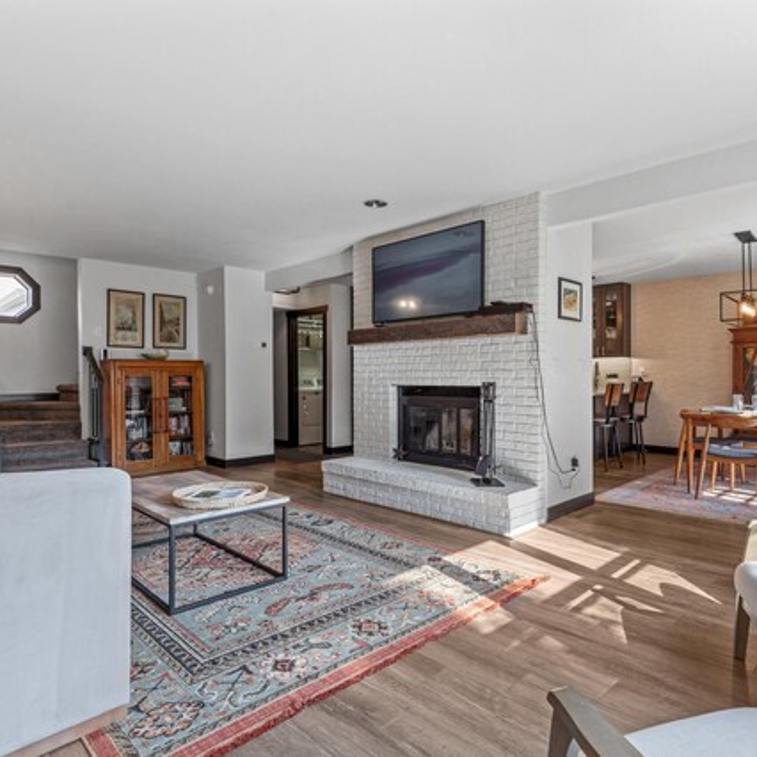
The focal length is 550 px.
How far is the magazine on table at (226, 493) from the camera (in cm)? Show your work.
Endpoints: (191, 496), (253, 491)
Physical span ≈ 32.3 cm
Span in pixels = √((253 - 191)² + (496 - 491)²) = 62 px
Depth = focal length × physical span / span in pixels = 550 × 32.3 / 62 = 286.5 cm
